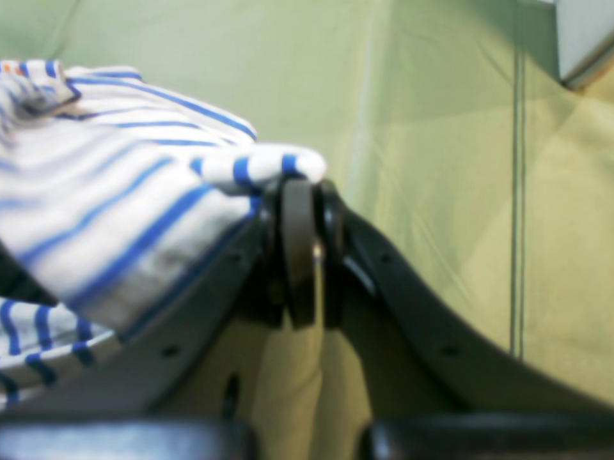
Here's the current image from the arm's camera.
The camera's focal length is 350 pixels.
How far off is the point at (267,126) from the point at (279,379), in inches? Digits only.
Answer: 7.2
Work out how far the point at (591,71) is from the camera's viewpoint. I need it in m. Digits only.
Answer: 0.290
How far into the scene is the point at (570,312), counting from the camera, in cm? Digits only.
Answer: 25.0
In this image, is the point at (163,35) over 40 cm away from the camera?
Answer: No.
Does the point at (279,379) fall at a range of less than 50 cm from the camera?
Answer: Yes.
